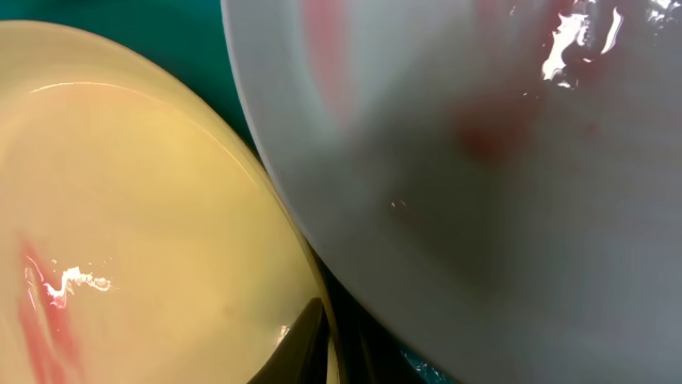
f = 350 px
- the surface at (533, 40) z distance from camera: 78 millimeters.
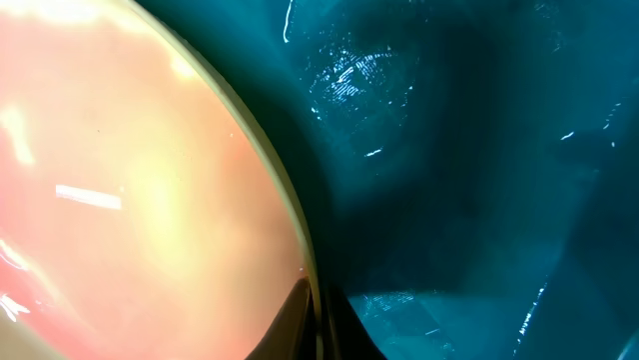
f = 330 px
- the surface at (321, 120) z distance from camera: 81 millimeters.
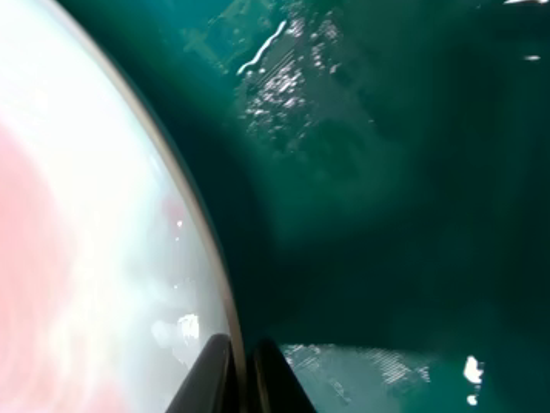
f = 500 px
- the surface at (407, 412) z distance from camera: 105 millimeters.
